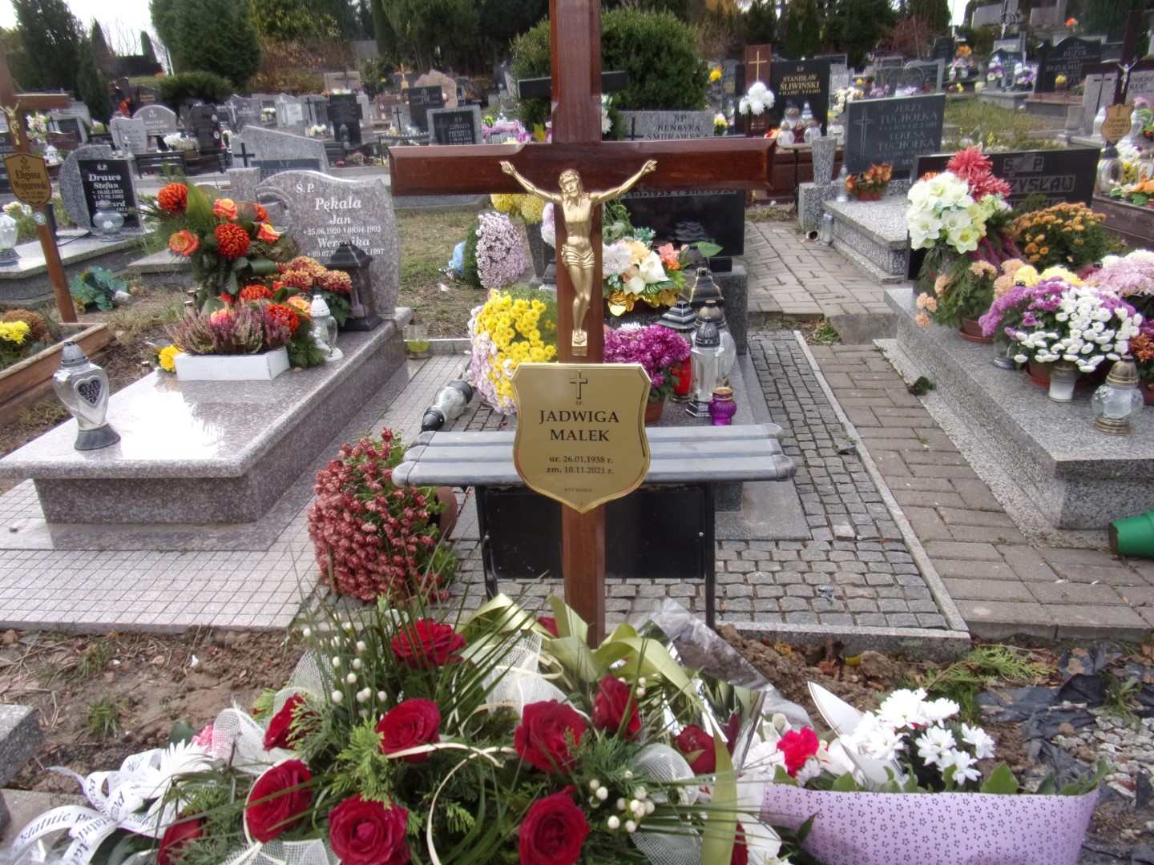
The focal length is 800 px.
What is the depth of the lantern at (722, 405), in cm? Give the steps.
Edges: (722, 386), (722, 425)
True size ≈ 12.9 cm
Size in the image = 425 - 386 = 39 px
Distance = focal length * true size / size in the image = 800 * 12.9 / 39 = 264.6 cm
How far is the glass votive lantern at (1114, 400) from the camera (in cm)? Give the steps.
Edges: (1134, 359), (1099, 430)
True size ≈ 22.7 cm
Size in the image = sqrt((1134 - 1099)^2 + (430 - 359)^2) = 79 px
Distance = focal length * true size / size in the image = 800 * 22.7 / 79 = 229.9 cm
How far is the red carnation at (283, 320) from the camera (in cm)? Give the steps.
Edges: (268, 304), (297, 328)
True size ≈ 16.5 cm
Size in the image = sqrt((297 - 268)^2 + (328 - 304)^2) = 38 px
Distance = focal length * true size / size in the image = 800 * 16.5 / 38 = 347.4 cm
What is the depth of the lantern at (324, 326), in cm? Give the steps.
Edges: (317, 292), (330, 361)
True size ≈ 29.5 cm
Size in the image = sqrt((330 - 317)^2 + (361 - 292)^2) = 70 px
Distance = focal length * true size / size in the image = 800 * 29.5 / 70 = 337.1 cm
